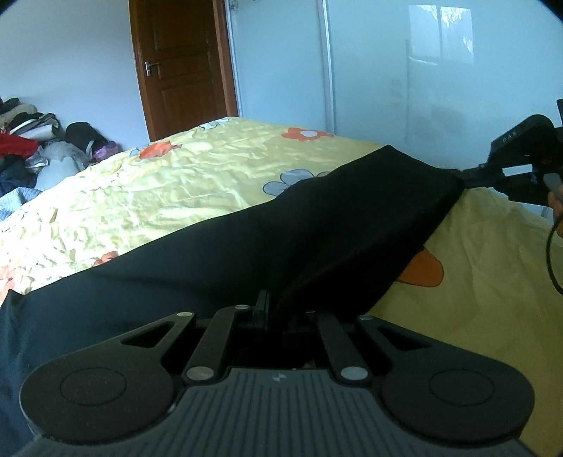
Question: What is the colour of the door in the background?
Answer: Brown.

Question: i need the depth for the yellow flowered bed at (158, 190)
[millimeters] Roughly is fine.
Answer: About 335 mm.

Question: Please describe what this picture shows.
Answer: A dark piece of fabric is stretched over a bed with a floral sheet, with black grippers in the foreground and at the right, a pile of clothes at the left, and a door in the background.

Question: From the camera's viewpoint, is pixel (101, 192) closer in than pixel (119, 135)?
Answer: yep

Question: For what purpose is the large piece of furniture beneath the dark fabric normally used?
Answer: Sleeping or resting.

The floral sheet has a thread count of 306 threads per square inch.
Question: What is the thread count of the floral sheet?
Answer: The floral sheet has a thread count of 306 threads per square inch.

